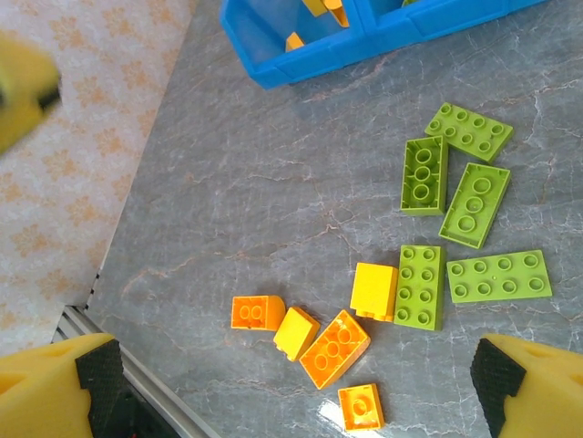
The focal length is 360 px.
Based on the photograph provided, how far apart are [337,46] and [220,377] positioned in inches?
14.73

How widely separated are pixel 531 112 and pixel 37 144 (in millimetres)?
707

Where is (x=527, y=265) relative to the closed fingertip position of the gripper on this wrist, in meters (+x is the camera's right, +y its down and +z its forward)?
(0.161, -0.001, 0.152)

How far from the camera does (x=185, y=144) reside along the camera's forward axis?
1.882 ft

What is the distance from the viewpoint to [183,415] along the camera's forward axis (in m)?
0.416

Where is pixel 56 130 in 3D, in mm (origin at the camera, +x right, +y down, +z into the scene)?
(-418, -151, 619)

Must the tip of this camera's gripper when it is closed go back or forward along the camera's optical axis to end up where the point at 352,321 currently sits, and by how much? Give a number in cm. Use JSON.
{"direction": "forward", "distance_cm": 20.5}

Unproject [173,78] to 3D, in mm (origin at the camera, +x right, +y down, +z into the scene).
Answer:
(-228, -256, 663)

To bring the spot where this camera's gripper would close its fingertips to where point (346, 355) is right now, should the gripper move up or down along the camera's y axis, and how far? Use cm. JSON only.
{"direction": "down", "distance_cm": 8.3}

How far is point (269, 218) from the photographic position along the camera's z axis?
16.45 inches

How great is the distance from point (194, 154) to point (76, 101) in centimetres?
28.1

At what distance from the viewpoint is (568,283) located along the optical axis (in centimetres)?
23.7

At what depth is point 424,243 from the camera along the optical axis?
301 millimetres

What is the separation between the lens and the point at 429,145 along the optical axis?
0.307m

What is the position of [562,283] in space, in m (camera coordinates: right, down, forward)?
(0.181, 0.046, 0.239)

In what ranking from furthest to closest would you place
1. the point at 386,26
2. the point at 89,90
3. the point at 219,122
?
1. the point at 89,90
2. the point at 219,122
3. the point at 386,26

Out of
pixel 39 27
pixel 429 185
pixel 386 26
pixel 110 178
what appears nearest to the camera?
pixel 429 185

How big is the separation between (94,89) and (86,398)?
71.3 centimetres

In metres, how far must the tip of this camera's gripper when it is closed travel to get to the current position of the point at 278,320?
0.266

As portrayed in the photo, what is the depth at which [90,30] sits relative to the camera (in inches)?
24.85

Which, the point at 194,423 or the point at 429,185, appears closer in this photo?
the point at 429,185

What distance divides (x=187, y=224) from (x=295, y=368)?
10.44 inches

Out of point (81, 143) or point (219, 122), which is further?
point (81, 143)

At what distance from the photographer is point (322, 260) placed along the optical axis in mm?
359

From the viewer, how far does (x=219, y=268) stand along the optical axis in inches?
17.58

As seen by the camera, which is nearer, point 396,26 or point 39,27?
point 396,26

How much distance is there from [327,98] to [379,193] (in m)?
0.144
